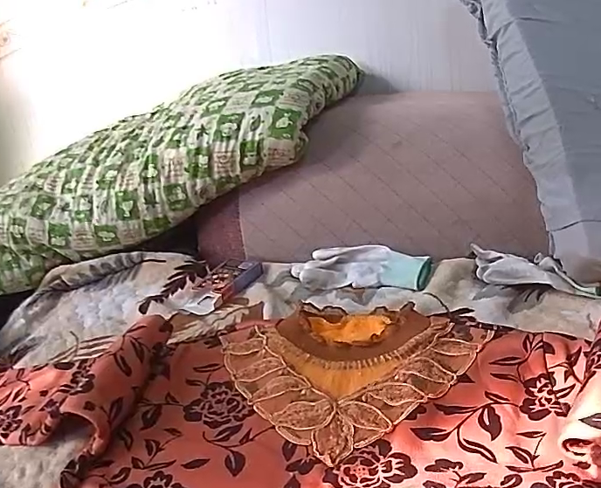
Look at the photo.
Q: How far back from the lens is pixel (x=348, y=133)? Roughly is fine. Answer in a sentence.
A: The range from the camera to pixel (x=348, y=133) is 0.77 m.
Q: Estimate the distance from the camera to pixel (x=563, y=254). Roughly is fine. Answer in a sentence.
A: The camera depth at pixel (x=563, y=254) is 0.55 m.
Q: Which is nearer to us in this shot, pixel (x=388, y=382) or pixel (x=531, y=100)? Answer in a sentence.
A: From the camera's viewpoint, the closer of pixel (x=388, y=382) and pixel (x=531, y=100) is pixel (x=388, y=382).
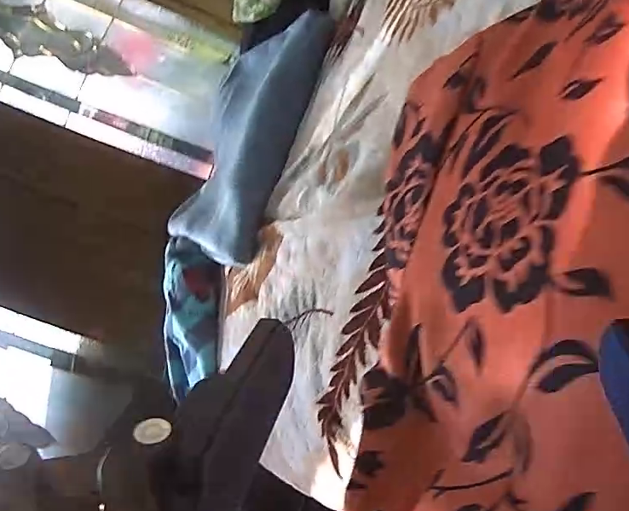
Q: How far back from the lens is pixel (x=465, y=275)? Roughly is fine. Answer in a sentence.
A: The range from the camera to pixel (x=465, y=275) is 0.20 m.
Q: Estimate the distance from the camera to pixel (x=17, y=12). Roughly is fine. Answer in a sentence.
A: The camera depth at pixel (x=17, y=12) is 0.99 m.
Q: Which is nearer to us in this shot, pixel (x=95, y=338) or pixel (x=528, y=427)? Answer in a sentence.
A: From the camera's viewpoint, the closer of pixel (x=95, y=338) and pixel (x=528, y=427) is pixel (x=528, y=427).
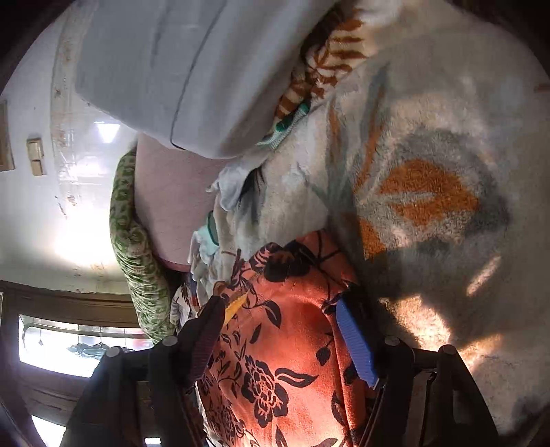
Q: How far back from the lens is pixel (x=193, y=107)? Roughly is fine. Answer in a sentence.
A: The range from the camera to pixel (x=193, y=107) is 0.12 m.
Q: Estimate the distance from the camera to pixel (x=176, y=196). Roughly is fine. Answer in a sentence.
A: The camera depth at pixel (x=176, y=196) is 0.34 m.
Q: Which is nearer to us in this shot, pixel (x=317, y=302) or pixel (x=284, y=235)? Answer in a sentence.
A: From the camera's viewpoint, the closer of pixel (x=317, y=302) and pixel (x=284, y=235) is pixel (x=317, y=302).
